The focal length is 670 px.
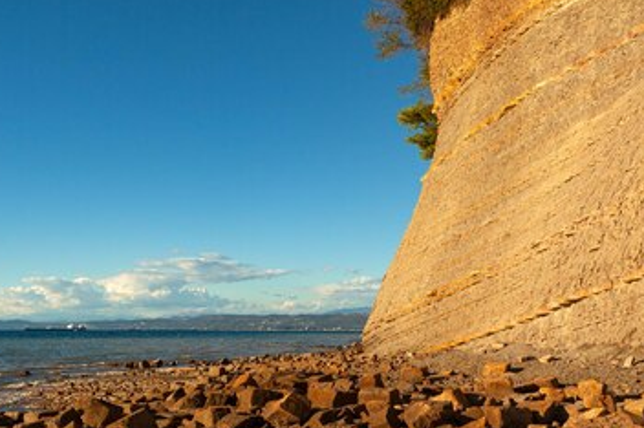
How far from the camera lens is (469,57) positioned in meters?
27.0

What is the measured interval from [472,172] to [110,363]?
27548mm

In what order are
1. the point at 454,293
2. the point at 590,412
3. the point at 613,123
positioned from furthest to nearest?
1. the point at 454,293
2. the point at 613,123
3. the point at 590,412

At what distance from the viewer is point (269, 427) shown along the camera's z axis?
1128 cm

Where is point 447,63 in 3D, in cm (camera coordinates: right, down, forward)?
(525, -637, 2892)

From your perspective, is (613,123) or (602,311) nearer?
(602,311)

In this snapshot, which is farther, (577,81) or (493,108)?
(493,108)

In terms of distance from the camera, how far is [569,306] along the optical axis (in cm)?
1664

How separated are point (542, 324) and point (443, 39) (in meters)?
15.5

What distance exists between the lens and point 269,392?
14126 mm

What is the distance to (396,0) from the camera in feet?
101

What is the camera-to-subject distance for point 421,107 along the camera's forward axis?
113 ft

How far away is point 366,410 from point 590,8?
1559 centimetres

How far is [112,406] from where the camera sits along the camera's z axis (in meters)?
12.5

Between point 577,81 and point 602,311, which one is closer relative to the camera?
point 602,311

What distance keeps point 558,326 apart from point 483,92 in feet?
37.6

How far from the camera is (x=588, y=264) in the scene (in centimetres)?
1659

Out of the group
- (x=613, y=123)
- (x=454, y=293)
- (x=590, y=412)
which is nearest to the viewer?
(x=590, y=412)

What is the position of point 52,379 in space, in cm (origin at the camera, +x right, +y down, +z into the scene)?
(-1211, 743, 2933)

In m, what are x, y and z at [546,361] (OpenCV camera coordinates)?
(5.17, 3.43, 15.89)

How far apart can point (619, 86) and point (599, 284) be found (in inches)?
249

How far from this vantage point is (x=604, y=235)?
54.3ft

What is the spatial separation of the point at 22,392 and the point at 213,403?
1303cm
